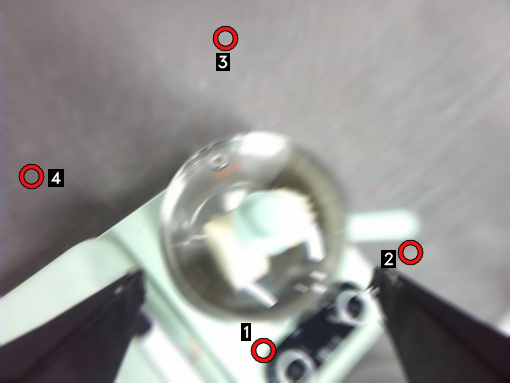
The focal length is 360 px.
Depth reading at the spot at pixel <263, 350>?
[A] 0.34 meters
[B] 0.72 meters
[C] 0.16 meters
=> A
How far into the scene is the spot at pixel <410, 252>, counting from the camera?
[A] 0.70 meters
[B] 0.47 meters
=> B
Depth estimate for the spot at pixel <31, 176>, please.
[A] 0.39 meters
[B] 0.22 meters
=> A
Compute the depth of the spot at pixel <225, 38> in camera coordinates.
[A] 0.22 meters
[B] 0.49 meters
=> B
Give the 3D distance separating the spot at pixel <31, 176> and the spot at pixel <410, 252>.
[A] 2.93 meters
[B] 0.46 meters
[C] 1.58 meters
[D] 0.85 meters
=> B
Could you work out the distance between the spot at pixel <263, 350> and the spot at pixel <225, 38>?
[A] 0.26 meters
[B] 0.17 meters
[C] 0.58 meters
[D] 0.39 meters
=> D
